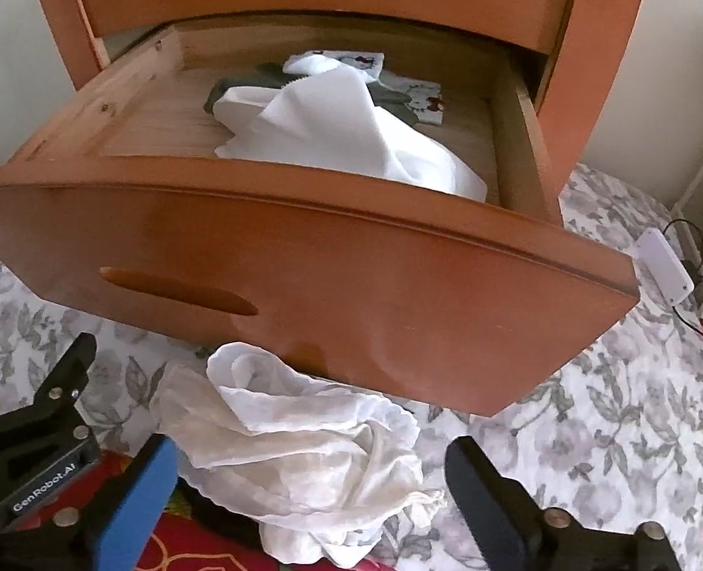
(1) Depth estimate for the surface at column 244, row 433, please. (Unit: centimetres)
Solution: Around 17.2 centimeters.
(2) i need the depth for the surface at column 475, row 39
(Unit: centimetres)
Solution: Around 29.4 centimeters.
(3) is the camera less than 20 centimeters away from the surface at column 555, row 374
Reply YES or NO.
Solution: NO.
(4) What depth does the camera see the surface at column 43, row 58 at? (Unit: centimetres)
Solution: Around 60.9 centimeters.
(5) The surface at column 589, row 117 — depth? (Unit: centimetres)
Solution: Around 22.4 centimeters.
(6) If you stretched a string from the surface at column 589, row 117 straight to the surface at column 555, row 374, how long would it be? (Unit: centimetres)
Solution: Around 26.3 centimeters.
